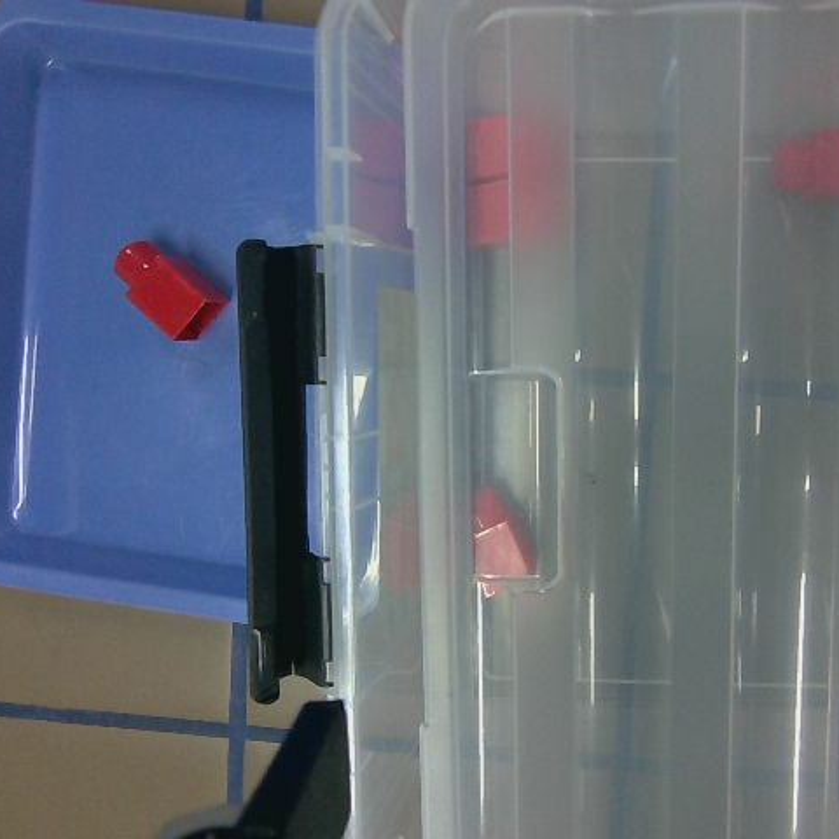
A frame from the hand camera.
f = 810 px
How far does the red block @ (166, 289) lie from the point of view of this shot?
=> roughly 0.448 m
What's the actual width across the red block @ (166, 289)?
=> roughly 0.037 m
